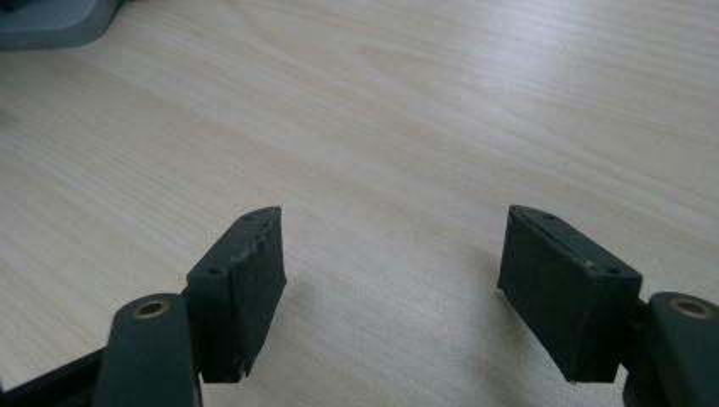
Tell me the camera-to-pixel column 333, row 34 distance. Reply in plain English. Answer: The depth is 17.6 centimetres.
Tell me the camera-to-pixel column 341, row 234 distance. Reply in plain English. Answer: The depth is 12.3 centimetres.
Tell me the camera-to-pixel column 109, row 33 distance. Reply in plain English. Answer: The depth is 18.8 centimetres.
